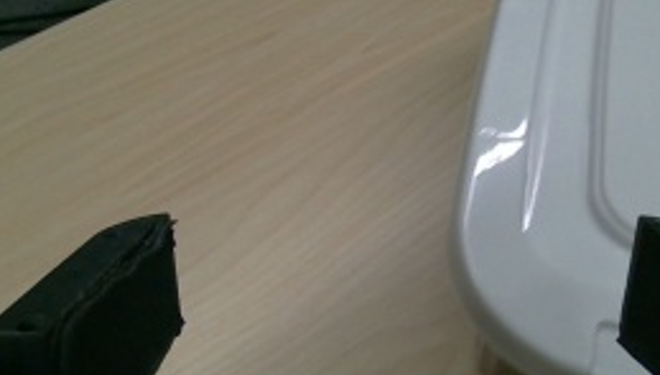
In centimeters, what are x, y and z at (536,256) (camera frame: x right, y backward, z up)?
(5.8, -15.2, -1.9)

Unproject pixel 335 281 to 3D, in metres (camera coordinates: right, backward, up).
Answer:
(0.003, -0.285, -0.049)

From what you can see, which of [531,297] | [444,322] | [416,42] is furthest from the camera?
[416,42]

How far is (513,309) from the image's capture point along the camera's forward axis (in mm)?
145

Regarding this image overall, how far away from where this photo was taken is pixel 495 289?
0.484 ft

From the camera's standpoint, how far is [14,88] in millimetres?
391

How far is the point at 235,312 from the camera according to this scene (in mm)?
282

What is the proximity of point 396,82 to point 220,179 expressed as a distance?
0.420 feet

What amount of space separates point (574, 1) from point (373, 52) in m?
0.19

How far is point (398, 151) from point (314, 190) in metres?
0.06

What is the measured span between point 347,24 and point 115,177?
18.8cm

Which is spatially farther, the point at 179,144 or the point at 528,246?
the point at 179,144

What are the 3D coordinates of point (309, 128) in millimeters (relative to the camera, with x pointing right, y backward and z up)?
(-12, -345, 36)

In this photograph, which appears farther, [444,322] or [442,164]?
[442,164]

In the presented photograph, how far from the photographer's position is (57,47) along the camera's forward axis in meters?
0.41

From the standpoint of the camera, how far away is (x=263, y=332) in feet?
0.90

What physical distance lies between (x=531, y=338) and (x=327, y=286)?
0.15 metres

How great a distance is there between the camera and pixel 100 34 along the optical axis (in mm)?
416

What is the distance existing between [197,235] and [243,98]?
103 mm

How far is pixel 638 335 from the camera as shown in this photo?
0.287ft

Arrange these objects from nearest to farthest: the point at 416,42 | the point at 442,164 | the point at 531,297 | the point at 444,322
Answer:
the point at 531,297 < the point at 444,322 < the point at 442,164 < the point at 416,42

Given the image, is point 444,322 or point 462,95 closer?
point 444,322

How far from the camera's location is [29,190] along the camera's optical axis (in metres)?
0.34
